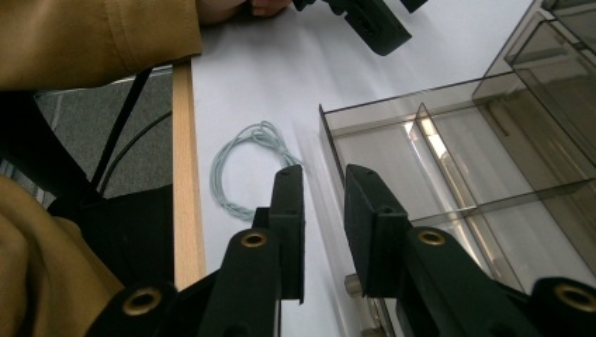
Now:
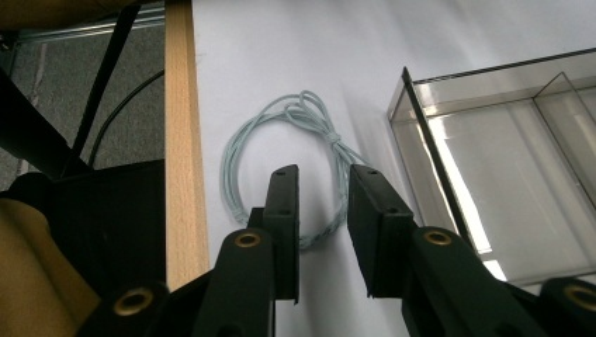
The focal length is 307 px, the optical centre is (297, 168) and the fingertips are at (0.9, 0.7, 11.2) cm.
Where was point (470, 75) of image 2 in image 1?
[359, 106]
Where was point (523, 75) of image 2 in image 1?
[396, 105]
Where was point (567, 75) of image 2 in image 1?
[426, 104]
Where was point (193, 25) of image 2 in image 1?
[192, 82]
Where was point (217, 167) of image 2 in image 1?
[208, 173]
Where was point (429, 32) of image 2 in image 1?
[352, 79]
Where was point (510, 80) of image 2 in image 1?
[389, 109]
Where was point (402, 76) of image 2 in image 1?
[319, 109]
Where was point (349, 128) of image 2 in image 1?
[295, 144]
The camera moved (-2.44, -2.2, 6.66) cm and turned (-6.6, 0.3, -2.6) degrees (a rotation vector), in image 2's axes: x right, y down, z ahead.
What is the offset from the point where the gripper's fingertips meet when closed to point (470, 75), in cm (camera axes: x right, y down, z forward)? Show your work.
Match in image 1: (359, 106)
Lens distortion: small
Corrected for the turn = (359, 106) rotated by (6.6, -0.3, 2.6) degrees = (363, 71)
Shift in x = 363 - 470 = -107 px
Pixels from centre = 363 - 297 = 66 px
Depth = (focal length · move right - pixels from centre · move ahead) / shift = (307 · (-2.44) - 66 · 6.66) / (-107) = (-749.08 - 439.56) / (-107) = -1188.64 / (-107) = 11.1 cm
Right of the camera = (x - centre x) · depth / focal length = (470 - 297) · 11.1 / 307 = 6.3 cm
Down from the camera = (y - centre y) · depth / focal length = (75 - 168) · 11.1 / 307 = -3.4 cm
From the fingertips = (right, down, depth) - fingertips = (6.3, -3.4, 11.1) - (0.9, 0.7, 11.2) = (5.4, -4.1, -0.1) cm
Would the fingertips close on that exact spot? no
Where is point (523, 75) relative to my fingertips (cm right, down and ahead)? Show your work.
Match in image 1: (396, 105)
Lens distortion: small
Corrected for the turn = (396, 105) rotated by (6.6, -0.3, 2.6) degrees = (401, 72)
Shift in x = 401 - 523 = -122 px
Pixels from centre = 401 - 297 = 104 px
Depth = (focal length · move right - pixels from centre · move ahead) / shift = (307 · (-2.44) - 104 · 6.66) / (-122) = (-749.08 - 692.64) / (-122) = -1441.72 / (-122) = 11.8 cm
Right of the camera = (x - centre x) · depth / focal length = (523 - 297) · 11.8 / 307 = 8.7 cm
Down from the camera = (y - centre y) · depth / focal length = (75 - 168) · 11.8 / 307 = -3.6 cm
From the fingertips = (right, down, depth) - fingertips = (8.7, -3.6, 11.8) - (0.9, 0.7, 11.2) = (7.8, -4.3, 0.6) cm
Would the fingertips close on that exact spot? no
